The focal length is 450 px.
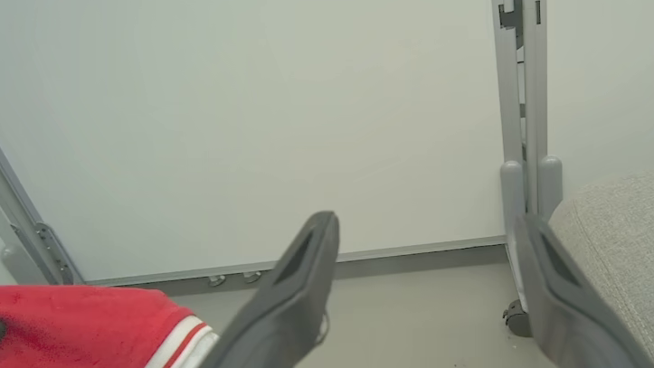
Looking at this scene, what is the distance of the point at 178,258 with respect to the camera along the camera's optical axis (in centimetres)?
99.5

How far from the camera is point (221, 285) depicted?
1.067m

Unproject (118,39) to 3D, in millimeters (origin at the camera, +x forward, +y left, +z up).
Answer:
(803, 340, 240)

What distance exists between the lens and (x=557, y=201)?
0.733 m

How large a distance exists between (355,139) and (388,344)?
0.360m

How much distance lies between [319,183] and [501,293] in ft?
1.296

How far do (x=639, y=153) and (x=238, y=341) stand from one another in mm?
814

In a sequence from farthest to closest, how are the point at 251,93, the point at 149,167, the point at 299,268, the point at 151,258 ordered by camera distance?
the point at 151,258, the point at 149,167, the point at 251,93, the point at 299,268

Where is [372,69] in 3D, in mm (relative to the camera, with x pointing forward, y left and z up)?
(730, -75, 189)

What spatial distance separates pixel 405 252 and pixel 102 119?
61.0 centimetres

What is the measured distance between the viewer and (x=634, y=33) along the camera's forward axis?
60.4cm

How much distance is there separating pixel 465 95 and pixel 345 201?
0.298 m

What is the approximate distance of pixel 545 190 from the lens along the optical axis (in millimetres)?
732

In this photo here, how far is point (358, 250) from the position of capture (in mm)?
894

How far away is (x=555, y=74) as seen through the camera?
0.659 meters

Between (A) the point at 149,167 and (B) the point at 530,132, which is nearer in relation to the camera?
(B) the point at 530,132

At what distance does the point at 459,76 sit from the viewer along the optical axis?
70.1 cm

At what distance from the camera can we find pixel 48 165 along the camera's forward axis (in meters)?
0.951

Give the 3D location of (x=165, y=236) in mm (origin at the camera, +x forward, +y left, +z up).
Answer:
(977, 325, -108)

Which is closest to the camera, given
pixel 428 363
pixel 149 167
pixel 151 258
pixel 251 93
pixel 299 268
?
pixel 299 268

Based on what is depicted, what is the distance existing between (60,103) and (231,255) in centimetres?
41.2

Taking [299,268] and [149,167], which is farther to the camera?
[149,167]

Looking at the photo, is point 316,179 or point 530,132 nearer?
point 530,132
